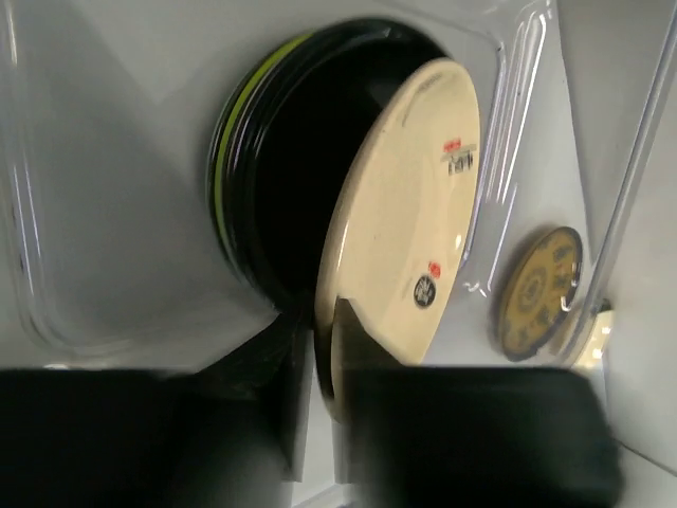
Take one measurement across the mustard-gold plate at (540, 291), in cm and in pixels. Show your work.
Actual span ≈ 15.1 cm
Edge pixels: (507, 354), (570, 227)
Apparent span = sqrt((570 - 507)^2 + (354 - 227)^2) = 142 px
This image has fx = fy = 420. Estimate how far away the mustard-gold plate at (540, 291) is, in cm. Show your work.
Depth = focal length * actual span / apparent span = 420 * 15.1 / 142 = 44.7 cm
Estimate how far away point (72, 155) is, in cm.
16.5
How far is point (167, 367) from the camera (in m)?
0.22
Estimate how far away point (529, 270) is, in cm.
41.7
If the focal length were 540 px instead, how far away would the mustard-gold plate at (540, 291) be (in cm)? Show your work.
Depth = focal length * actual span / apparent span = 540 * 15.1 / 142 = 57.4 cm
